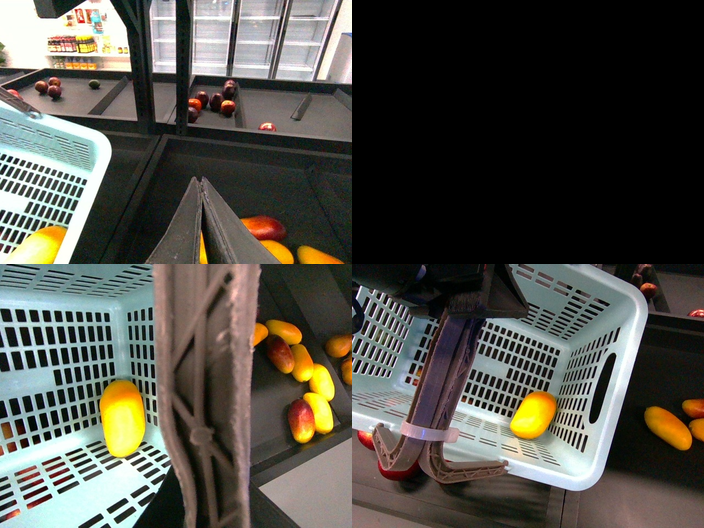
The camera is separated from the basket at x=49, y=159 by 45.2 cm.
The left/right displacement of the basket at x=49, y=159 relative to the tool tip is 27.2 cm left.
